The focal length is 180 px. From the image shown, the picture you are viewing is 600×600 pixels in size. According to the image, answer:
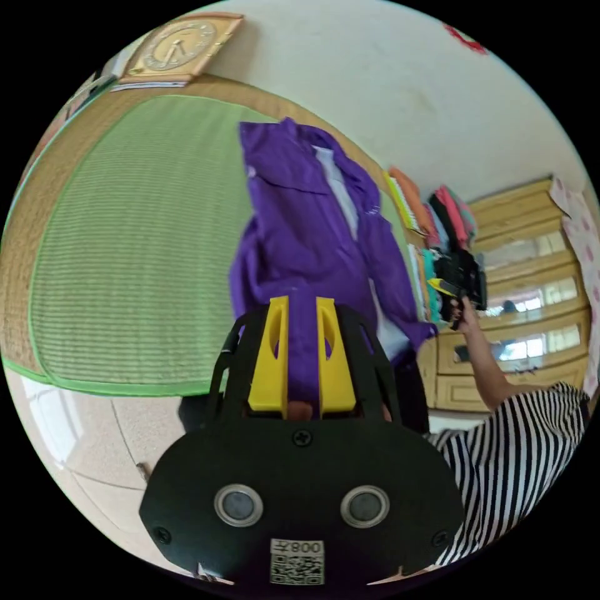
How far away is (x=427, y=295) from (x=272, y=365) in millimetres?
817

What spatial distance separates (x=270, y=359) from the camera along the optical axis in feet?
0.260

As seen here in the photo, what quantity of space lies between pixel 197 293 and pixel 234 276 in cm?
5.8

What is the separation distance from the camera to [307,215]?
1.134ft

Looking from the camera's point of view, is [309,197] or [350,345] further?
[309,197]

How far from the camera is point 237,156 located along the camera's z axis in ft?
0.883

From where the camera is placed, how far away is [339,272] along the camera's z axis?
0.351 metres

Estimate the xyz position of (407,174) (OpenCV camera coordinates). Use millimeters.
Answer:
(661, -844, 810)

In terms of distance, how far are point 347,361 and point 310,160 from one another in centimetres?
52.5

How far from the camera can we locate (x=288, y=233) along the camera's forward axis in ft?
0.991

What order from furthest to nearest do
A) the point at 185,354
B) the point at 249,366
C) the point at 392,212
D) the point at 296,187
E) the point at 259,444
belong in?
the point at 392,212 → the point at 296,187 → the point at 185,354 → the point at 249,366 → the point at 259,444

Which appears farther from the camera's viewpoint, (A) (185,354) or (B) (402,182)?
(B) (402,182)

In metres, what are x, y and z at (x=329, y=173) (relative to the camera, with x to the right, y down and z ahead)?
(0.076, -0.394, 0.429)

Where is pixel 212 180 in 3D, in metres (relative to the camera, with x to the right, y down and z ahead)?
(-0.162, -0.224, 0.239)

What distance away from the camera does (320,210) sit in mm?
372

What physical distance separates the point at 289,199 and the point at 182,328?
311 mm

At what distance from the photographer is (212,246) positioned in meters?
0.236

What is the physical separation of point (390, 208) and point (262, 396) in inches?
35.98

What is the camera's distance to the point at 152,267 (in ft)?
0.593

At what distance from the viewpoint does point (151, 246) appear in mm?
180

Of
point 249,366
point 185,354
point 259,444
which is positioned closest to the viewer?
point 259,444

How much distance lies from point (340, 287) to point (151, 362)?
1.108ft

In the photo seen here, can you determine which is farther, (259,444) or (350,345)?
(350,345)
